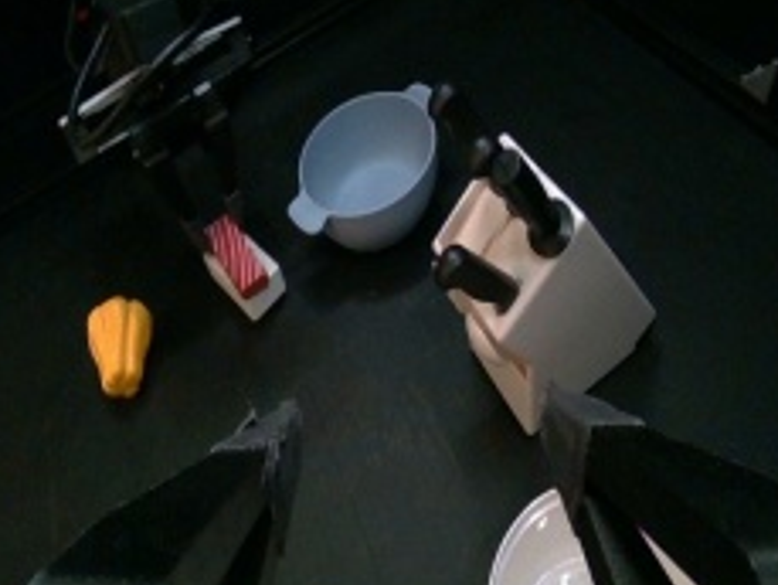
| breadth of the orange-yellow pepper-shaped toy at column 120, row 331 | 4.5 cm |
